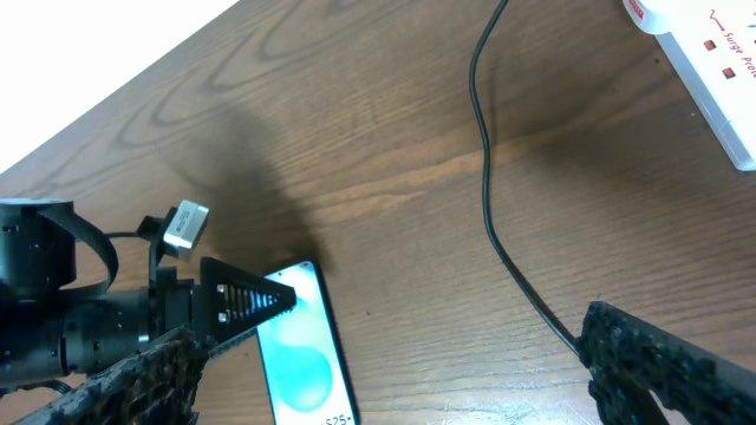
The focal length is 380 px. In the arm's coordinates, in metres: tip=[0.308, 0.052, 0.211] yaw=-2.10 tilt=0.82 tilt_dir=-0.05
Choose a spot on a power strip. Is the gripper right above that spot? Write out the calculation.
Power strip: at (704, 28)
Going straight down, the gripper lands at: (507, 329)
Gap right in the image ≈ 0.142 m
Gap up in the image ≈ 0.186 m
Image right, in the arm's axes = (cos(yaw), sin(yaw)) = (cos(-2.10), sin(-2.10)) = (-0.505, -0.863)
Image up, in the arm's axes = (-sin(yaw), cos(yaw)) = (0.863, -0.505)
Move = gap right × image right + gap up × image up = 0.142 × (-0.505, -0.863) + 0.186 × (0.863, -0.505) = (0.089, -0.216) m
Target = tip + move = (0.308, 0.052) + (0.089, -0.216) = (0.397, -0.164) m
Length of the move = √(0.089² + (-0.216)²) = 0.234 m
Lined up (within 0.02 m)? 0.234 ≥ 0.02, so no
